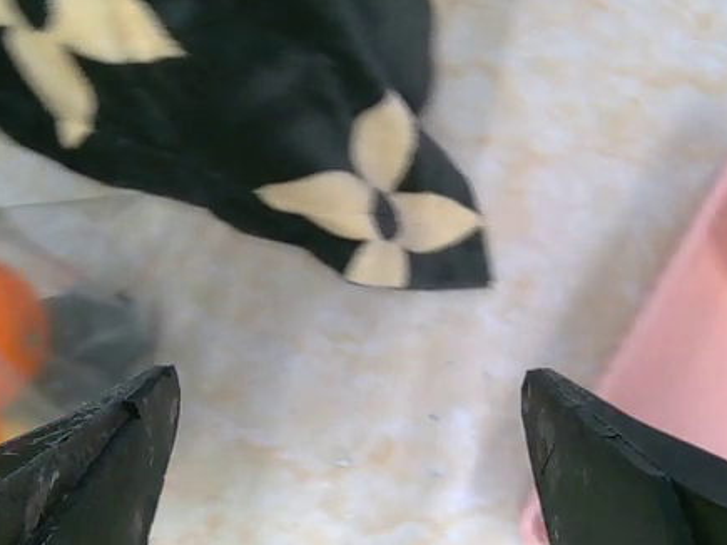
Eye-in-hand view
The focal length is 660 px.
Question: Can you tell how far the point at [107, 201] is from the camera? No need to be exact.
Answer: The camera is 465 mm from the point at [107, 201].

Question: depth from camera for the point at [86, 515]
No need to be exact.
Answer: I'd estimate 98 mm.

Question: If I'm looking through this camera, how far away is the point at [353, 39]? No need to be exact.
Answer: 341 mm.

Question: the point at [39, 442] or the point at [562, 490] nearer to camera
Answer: Pretty sure it's the point at [39, 442].

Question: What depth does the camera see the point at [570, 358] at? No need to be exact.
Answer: It's roughly 407 mm from the lens.

